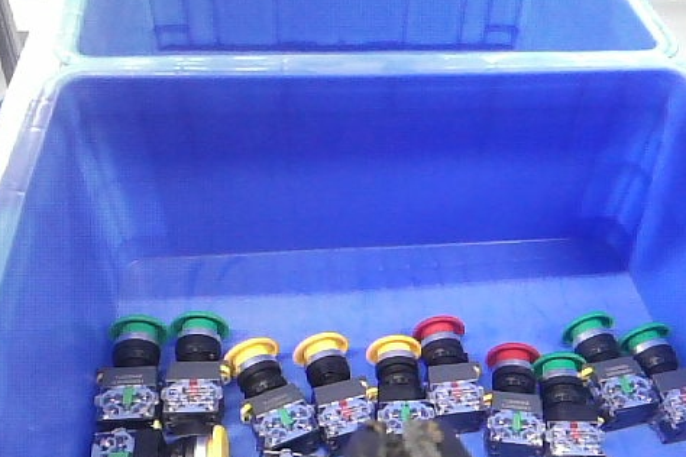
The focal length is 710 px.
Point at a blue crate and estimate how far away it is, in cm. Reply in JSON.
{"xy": [106, 22], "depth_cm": 53.9}
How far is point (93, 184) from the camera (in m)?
0.467
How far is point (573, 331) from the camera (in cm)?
50.6
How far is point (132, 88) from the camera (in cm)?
43.8
